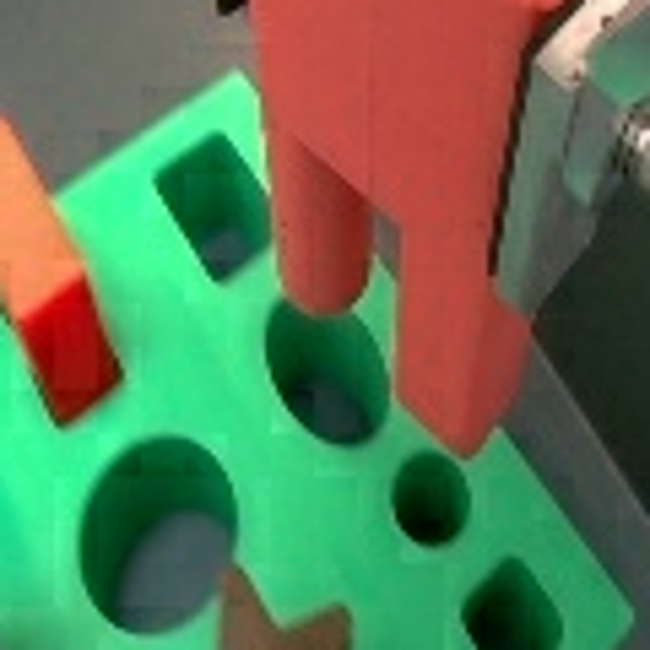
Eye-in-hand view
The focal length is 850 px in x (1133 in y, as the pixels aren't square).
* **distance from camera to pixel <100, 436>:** 29.9 cm
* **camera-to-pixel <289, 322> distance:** 33.5 cm
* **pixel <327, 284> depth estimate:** 20.1 cm
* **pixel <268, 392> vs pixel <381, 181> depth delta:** 15.5 cm
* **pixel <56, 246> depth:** 27.0 cm
